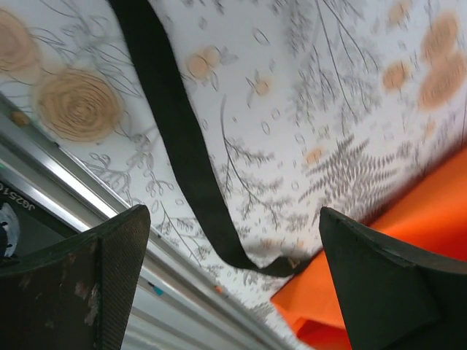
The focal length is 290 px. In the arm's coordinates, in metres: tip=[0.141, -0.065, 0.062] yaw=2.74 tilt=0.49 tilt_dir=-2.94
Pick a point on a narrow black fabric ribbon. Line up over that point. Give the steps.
Narrow black fabric ribbon: at (148, 44)
Spot straight below the gripper: (201, 162)
Error right in the picture ≈ -0.022 m
Error up in the picture ≈ 0.074 m
Picture right, in the arm's axes = (cos(yaw), sin(yaw)) = (cos(2.74), sin(2.74)) = (-0.920, 0.391)
Picture up, in the arm's axes = (-sin(yaw), cos(yaw)) = (-0.391, -0.920)
Move = error right * picture right + error up * picture up = -0.022 * (-0.920, 0.391) + 0.074 * (-0.391, -0.920) = (-0.009, -0.077) m
New position = tip + move = (0.141, -0.065) + (-0.009, -0.077) = (0.132, -0.142) m
Distance to move = sqrt((-0.009)^2 + (-0.077)^2) = 0.078 m
Already lined up (within 0.02 m)? 0.078 >= 0.02, so no
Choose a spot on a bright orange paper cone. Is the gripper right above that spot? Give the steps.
Bright orange paper cone: at (428, 219)
Spot straight below the gripper: (201, 162)
Error right in the picture ≈ 0.203 m
Error up in the picture ≈ -0.089 m
Picture right, in the arm's axes = (cos(yaw), sin(yaw)) = (cos(2.74), sin(2.74)) = (-0.920, 0.391)
Picture up, in the arm's axes = (-sin(yaw), cos(yaw)) = (-0.391, -0.920)
Move = error right * picture right + error up * picture up = 0.203 * (-0.920, 0.391) + (-0.089) * (-0.391, -0.920) = (-0.152, 0.161) m
New position = tip + move = (0.141, -0.065) + (-0.152, 0.161) = (-0.011, 0.096) m
Distance to move = sqrt((-0.152)^2 + 0.161^2) = 0.221 m
Lined up (within 0.02 m)? 0.221 >= 0.02, so no
